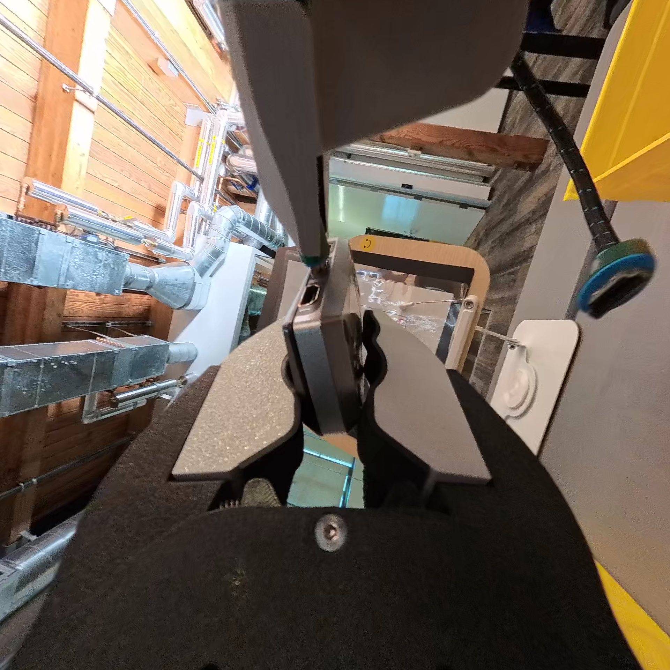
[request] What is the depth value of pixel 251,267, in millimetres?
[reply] 2955mm
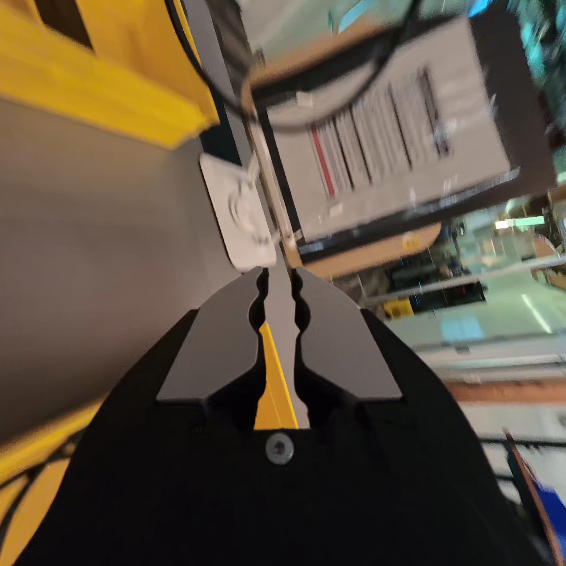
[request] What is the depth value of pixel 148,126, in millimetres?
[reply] 330mm
